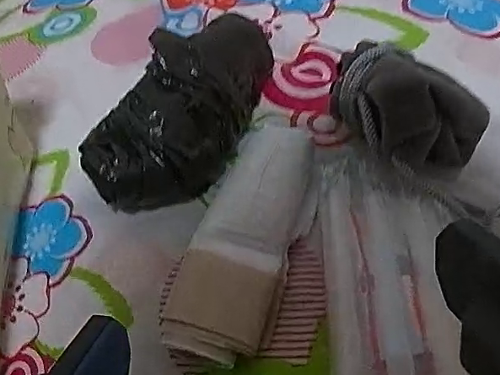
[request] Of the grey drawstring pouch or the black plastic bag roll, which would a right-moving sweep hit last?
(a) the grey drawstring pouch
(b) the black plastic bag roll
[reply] a
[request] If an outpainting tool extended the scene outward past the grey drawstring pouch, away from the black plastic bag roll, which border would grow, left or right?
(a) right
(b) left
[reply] a
